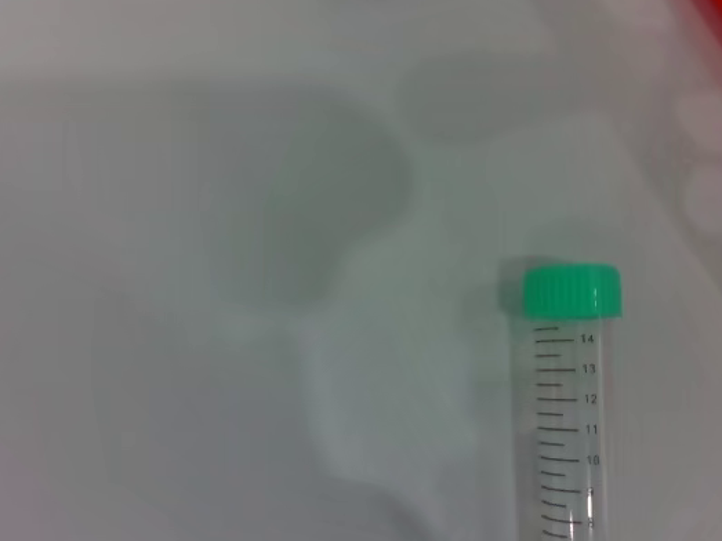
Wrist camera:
Quick one: depth of pixel (x=413, y=275)? Answer in a sentence.
The distance from the camera to pixel (x=413, y=275) is 8.1 inches.
Camera distance of pixel (x=543, y=53)? Answer in a sentence.
The photo places pixel (x=543, y=53) at a depth of 8.6 inches.
Would you say pixel (x=228, y=261) sits under 13 inches away from the camera? Reply YES or NO.
YES
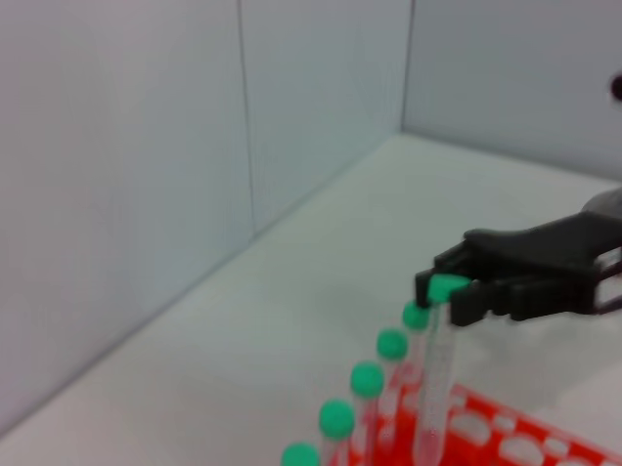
Quick one: depth of pixel (x=422, y=109)? Answer in a sentence.
The distance from the camera to pixel (x=422, y=109) is 36.5 inches.
Camera distance of pixel (x=29, y=56)? Answer in a sentence.
The photo places pixel (x=29, y=56) at a depth of 15.9 inches.
Would you say pixel (x=132, y=245) sits under 30 inches away from the camera? Reply YES or NO.
YES
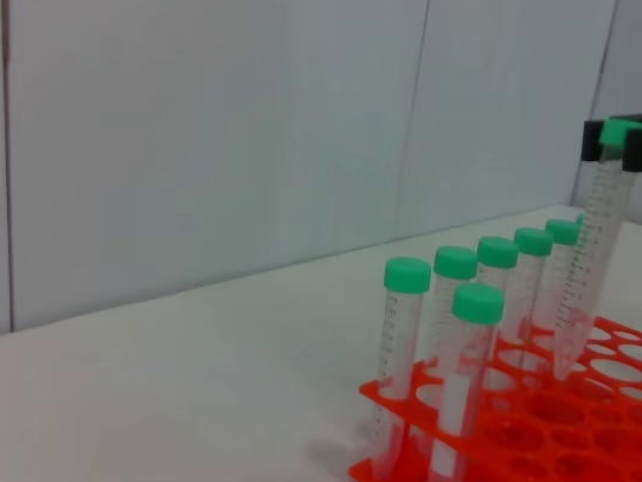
Quick one: depth of pixel (x=425, y=169)? Answer in a sentence.
The distance from the camera to pixel (x=425, y=169) is 30.0 inches.
Camera distance of pixel (x=205, y=47)? Answer in a sentence.
The photo places pixel (x=205, y=47) at a depth of 20.9 inches.
Would you say pixel (x=88, y=84) sits under 45 inches away from the camera? Reply YES or NO.
YES
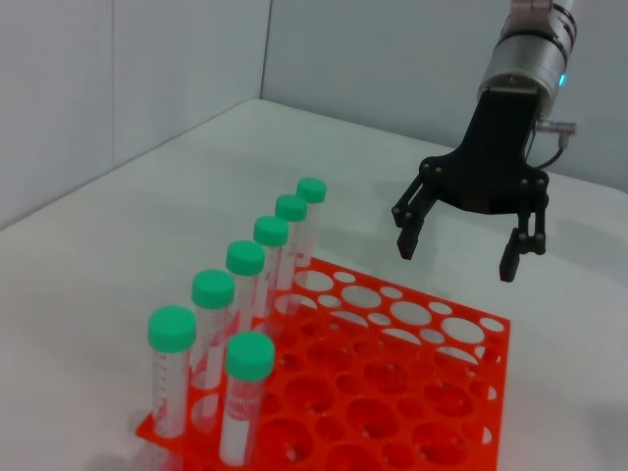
Quick one: depth of pixel (x=131, y=133)? Answer in a sentence.
The distance from the camera to pixel (x=131, y=133) is 26.3 inches.
Camera distance of pixel (x=461, y=83)? Answer in a sentence.
The photo places pixel (x=461, y=83) at a depth of 34.0 inches.
Would you say pixel (x=574, y=57) sits under 60 inches away from the camera? Reply YES or NO.
YES
